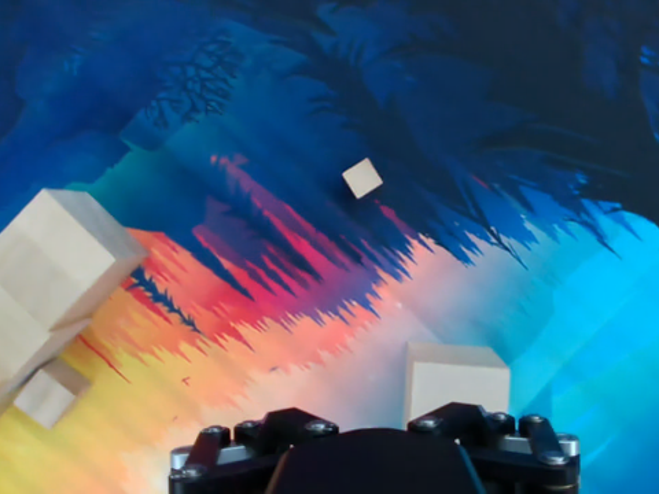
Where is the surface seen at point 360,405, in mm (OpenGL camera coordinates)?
(22, -113, -440)

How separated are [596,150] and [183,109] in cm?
28.5

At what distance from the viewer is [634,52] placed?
0.412 meters

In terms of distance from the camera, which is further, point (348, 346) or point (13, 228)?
point (348, 346)

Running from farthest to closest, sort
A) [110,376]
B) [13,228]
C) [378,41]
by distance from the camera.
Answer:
[110,376]
[378,41]
[13,228]

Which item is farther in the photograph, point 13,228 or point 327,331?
point 327,331

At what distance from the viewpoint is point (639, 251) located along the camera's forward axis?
0.422m

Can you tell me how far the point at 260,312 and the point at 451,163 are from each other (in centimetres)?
16.9

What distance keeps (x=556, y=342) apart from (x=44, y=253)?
1.114ft

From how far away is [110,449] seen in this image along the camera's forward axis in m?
0.452

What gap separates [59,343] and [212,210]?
131 mm

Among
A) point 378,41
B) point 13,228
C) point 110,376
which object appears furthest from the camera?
point 110,376

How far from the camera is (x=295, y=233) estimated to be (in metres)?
0.435

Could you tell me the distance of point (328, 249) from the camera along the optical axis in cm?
43.4

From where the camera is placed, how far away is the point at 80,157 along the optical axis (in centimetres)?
44.0

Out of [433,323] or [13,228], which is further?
[433,323]

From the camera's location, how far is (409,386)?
0.390m

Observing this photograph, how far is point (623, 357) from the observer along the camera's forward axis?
0.428 metres

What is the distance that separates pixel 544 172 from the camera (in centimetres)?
42.1

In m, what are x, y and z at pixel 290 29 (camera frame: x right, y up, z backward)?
(-0.026, 0.147, -0.425)

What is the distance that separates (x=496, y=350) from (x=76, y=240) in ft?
0.931

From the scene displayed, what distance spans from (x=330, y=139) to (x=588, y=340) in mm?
231

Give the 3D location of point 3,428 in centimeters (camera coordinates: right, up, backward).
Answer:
(-22.9, -12.8, -45.6)
